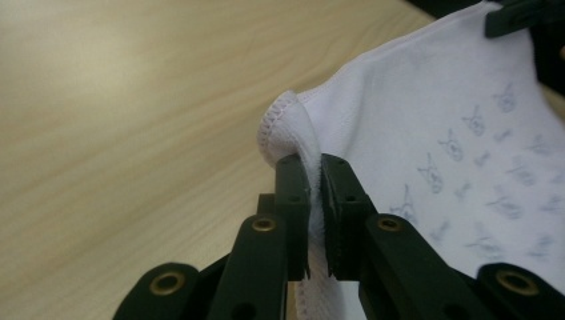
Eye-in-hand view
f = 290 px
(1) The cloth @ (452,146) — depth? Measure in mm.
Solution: approx. 225 millimeters
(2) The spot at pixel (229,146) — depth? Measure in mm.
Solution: approx. 200 millimeters
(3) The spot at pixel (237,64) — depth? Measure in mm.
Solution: approx. 254 millimeters
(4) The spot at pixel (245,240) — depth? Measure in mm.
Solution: approx. 65 millimeters
